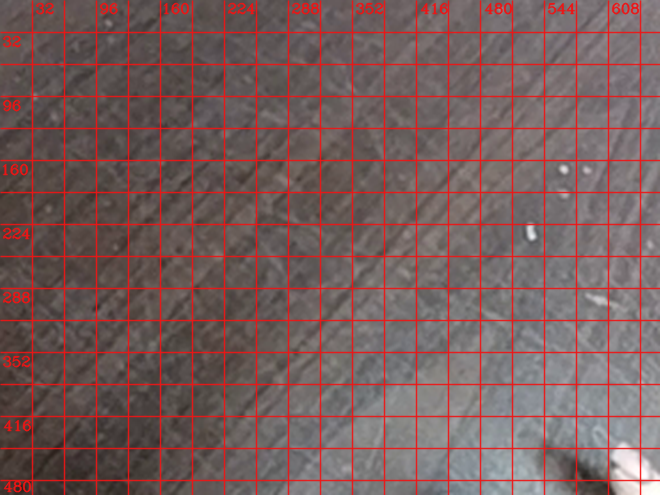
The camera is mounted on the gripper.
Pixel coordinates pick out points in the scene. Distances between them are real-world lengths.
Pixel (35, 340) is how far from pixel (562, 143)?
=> 5.4 inches
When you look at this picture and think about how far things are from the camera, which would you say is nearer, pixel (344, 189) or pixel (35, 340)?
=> pixel (35, 340)
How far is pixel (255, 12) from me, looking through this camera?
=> 6.8 inches
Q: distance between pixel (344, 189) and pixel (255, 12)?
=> 1.8 inches
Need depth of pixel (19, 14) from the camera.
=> 6.1 inches
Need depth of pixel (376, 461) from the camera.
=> 6.1 inches
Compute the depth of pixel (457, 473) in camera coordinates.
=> 6.3 inches
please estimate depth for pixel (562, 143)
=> 7.6 inches
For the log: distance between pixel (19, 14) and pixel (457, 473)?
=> 5.4 inches
